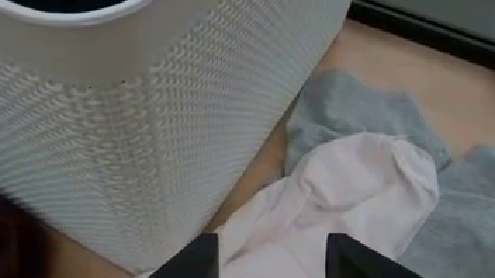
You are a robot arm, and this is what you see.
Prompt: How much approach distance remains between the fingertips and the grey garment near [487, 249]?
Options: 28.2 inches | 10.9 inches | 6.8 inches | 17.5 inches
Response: 6.8 inches

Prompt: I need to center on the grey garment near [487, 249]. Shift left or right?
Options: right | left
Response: right

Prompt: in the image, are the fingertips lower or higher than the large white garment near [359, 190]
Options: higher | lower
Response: lower

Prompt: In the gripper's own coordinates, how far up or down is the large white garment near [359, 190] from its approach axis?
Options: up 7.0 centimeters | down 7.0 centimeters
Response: down 7.0 centimeters

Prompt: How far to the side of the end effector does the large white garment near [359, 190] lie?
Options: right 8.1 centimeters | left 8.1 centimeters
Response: right 8.1 centimeters

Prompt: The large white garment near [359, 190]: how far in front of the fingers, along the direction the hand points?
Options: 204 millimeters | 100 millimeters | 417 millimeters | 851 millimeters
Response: 204 millimeters

